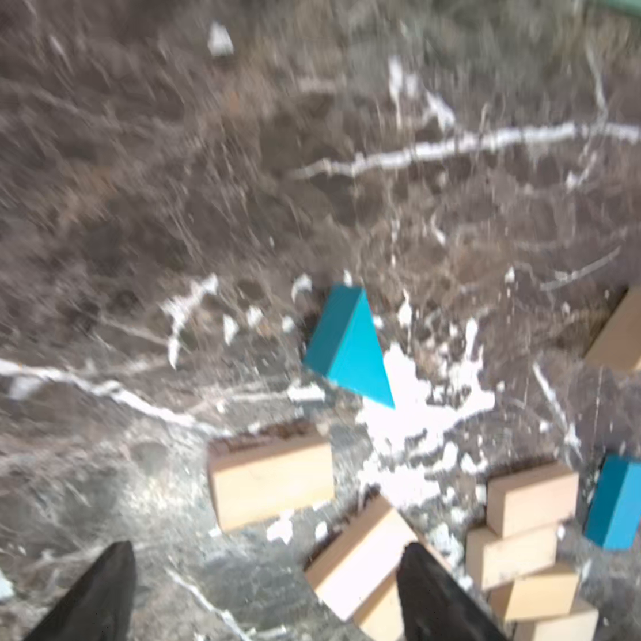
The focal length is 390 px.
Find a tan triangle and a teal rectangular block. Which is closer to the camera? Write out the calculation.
Tan triangle: pixel (638, 341), depth ≈ 22.7 cm
Teal rectangular block: pixel (627, 476), depth ≈ 25.9 cm
Depths: 22.7 < 25.9
Closer to the camera: tan triangle
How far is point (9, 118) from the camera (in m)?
0.14
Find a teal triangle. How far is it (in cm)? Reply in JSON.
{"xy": [342, 356], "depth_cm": 16.5}
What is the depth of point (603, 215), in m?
0.23
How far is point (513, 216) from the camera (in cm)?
21.4
